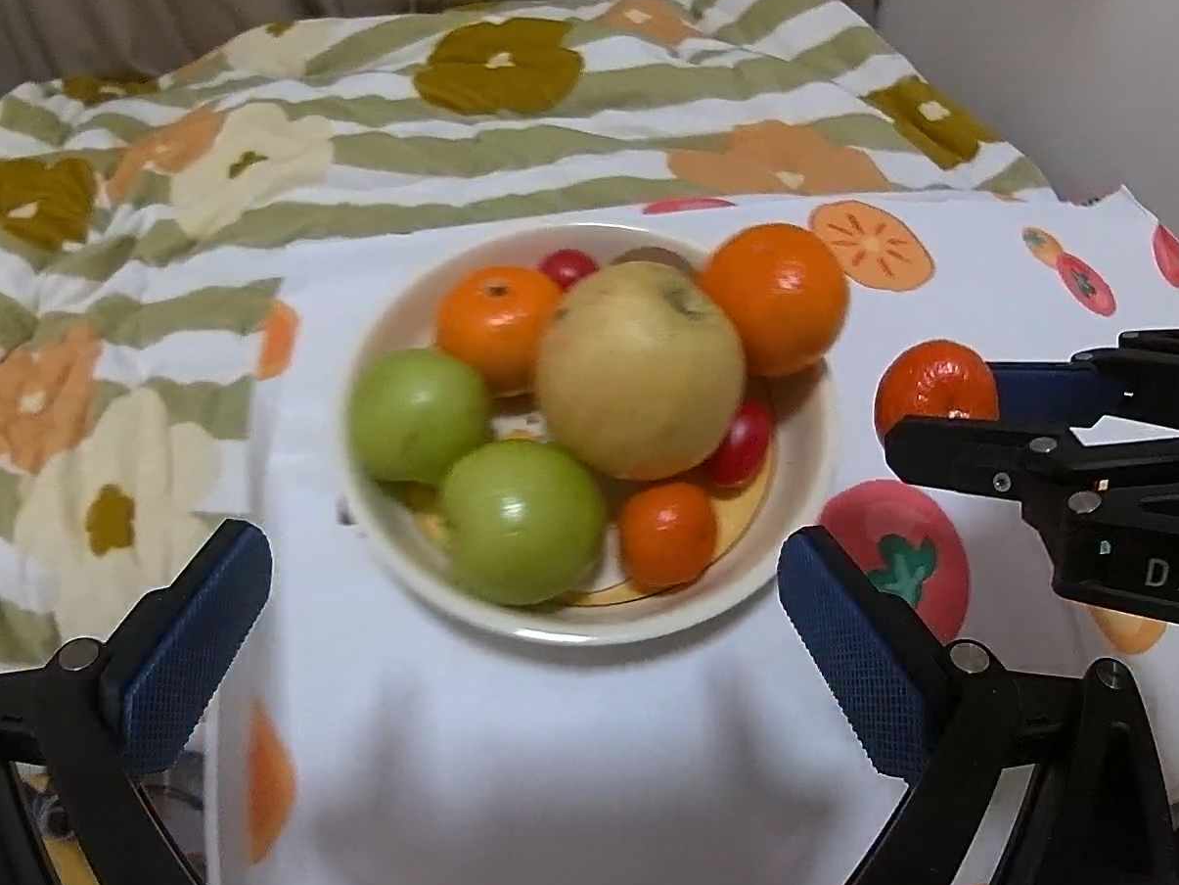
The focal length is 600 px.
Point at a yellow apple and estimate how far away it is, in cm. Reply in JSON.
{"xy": [639, 371], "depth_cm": 17.2}
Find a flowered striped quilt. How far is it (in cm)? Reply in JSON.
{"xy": [335, 146], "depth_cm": 72.2}
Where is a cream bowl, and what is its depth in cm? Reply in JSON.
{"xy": [809, 430], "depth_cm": 21.3}
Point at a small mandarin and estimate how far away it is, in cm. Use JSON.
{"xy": [666, 546], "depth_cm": 18.3}
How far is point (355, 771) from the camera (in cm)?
16.5
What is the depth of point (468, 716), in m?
0.180
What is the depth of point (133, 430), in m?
0.498
